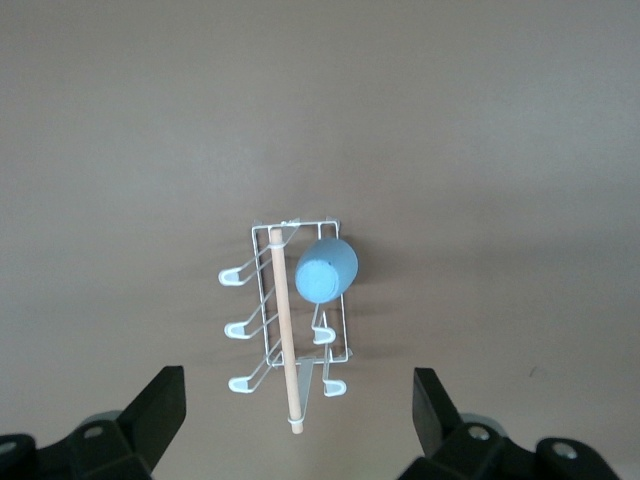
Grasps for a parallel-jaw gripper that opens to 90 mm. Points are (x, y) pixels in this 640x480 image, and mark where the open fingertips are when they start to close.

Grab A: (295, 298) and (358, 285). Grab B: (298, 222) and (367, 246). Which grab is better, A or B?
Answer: A

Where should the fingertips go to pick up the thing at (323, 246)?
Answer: [[290, 262], [356, 276]]

